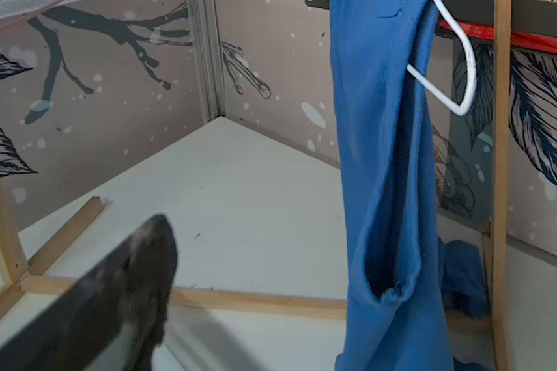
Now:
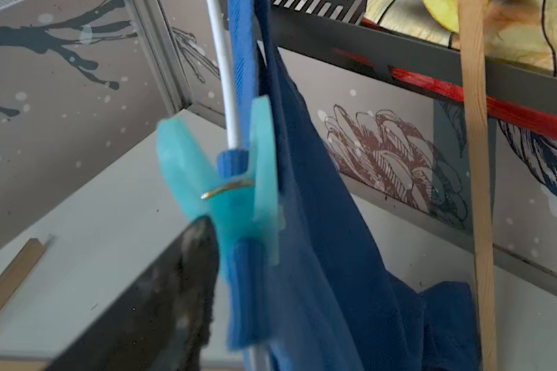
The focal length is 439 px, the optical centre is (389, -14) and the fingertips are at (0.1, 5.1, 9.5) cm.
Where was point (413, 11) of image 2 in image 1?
out of view
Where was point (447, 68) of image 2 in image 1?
[484, 10]
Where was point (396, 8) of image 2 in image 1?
out of view
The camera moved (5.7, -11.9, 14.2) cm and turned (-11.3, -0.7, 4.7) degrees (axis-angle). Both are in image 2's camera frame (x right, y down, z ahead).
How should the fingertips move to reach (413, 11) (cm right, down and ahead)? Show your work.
Match in image 1: out of view, so can't triangulate
Estimated depth ≈ 30.1 cm
Right of the camera = (x - centre x) · depth / focal length = (413 - 389) · 30.1 / 439 = 1.6 cm
Down from the camera = (y - centre y) · depth / focal length = (11 - (-14)) · 30.1 / 439 = 1.7 cm
Offset = (right, down, depth) - fingertips = (1.6, 1.7, 30.1) - (0.1, 5.1, 9.5) = (1.5, -3.4, 20.6) cm
Between the fingers? no
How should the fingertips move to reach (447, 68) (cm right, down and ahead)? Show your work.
Match in image 1: (484, 10)
Lens distortion: small
Corrected for the turn = (484, 10) rotated by (11.3, 0.7, -4.7) degrees = (489, -85)
Shift in y = -85 - 68 = -153 px
Pixels from centre = -85 - (-14) = -71 px
Depth = (focal length · move down - pixels from centre · move ahead) / shift = (439 · (-11.9) - (-71) · 14.2) / (-153) = (-5224.1 - (-1008.2)) / (-153) = -4215.9 / (-153) = 27.6 cm
Right of the camera ≈ 3.6 cm
Down from the camera ≈ 4.8 cm
Offset = (right, down, depth) - fingertips = (3.6, 4.8, 27.6) - (0.1, 5.1, 9.5) = (3.5, -0.3, 18.1) cm
Between the fingers? no
